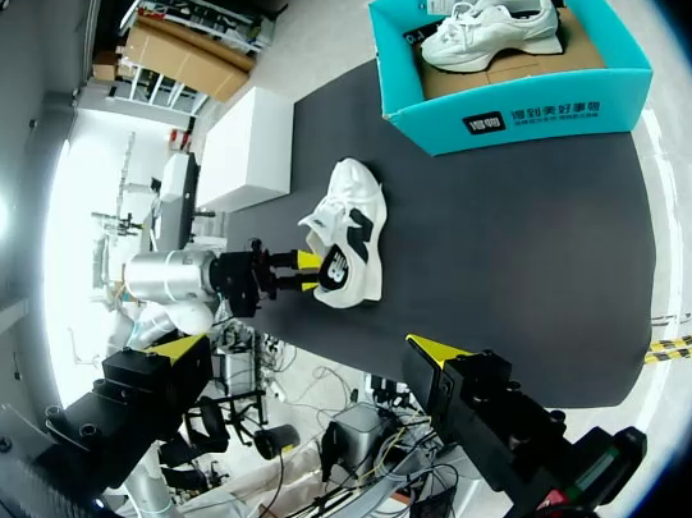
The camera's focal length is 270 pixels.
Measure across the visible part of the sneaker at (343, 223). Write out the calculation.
True size ≈ 25.1 cm
Edge pixels: (333, 172), (360, 301)
Size in pixels = √((360 - 333)² + (301 - 172)²) = 132 px
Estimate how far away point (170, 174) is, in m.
1.688
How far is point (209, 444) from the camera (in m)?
1.700
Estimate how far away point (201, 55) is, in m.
2.536
